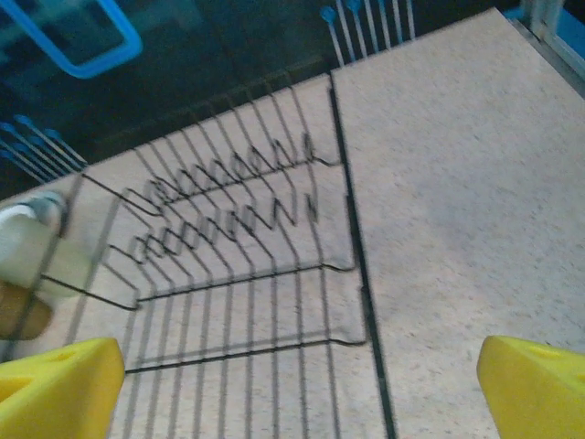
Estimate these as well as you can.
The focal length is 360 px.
**Question:** How far forward of the tool tip is the dish rack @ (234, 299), along the tool axis? Round it. Reply in plain English.
**Answer:** The approach-axis offset between the TCP and the dish rack is 25 centimetres.

**Question:** How far do the fingertips need to slide left or right to match up with the dish rack? Round it. Reply in plain English.
**Answer:** Compared with the fingertips, the dish rack sits off to the side by 7 centimetres left.

